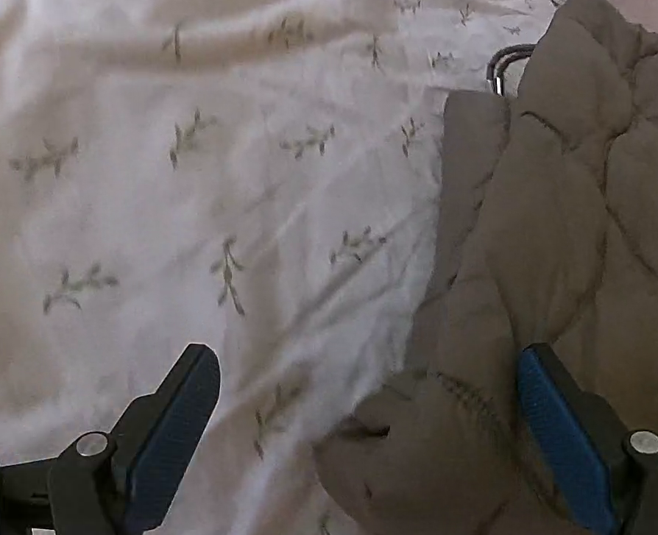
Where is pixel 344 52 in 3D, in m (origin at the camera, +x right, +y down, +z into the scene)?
(0.006, -0.105, 0.205)

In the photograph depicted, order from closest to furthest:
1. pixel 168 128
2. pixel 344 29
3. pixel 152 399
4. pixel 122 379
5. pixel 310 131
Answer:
pixel 152 399 → pixel 122 379 → pixel 168 128 → pixel 310 131 → pixel 344 29

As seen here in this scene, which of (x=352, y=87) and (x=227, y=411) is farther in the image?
(x=352, y=87)

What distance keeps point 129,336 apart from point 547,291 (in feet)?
0.43

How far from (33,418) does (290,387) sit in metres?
0.09

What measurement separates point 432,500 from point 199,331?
8.7 cm

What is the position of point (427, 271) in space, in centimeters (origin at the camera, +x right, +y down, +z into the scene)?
(4.2, 0.2, 19.3)

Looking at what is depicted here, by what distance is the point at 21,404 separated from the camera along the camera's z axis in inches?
4.33

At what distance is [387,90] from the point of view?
0.21 metres

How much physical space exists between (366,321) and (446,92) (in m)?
0.14

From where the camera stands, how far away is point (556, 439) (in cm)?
8.5

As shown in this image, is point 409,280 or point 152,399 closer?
point 152,399

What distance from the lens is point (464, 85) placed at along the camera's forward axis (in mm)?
243

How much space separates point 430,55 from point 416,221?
0.11 metres

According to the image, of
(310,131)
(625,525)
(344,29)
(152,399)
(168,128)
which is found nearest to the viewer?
(625,525)

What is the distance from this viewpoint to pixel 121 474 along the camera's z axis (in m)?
0.07

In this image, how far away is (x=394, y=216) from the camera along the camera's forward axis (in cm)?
19.2

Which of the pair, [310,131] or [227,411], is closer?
[227,411]

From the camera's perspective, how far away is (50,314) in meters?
0.12

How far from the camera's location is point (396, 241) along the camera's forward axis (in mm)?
189

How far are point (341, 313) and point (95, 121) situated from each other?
11.6cm

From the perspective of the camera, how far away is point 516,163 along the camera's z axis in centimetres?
14.7

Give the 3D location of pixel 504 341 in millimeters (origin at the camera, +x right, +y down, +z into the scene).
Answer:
(48, 21, 118)
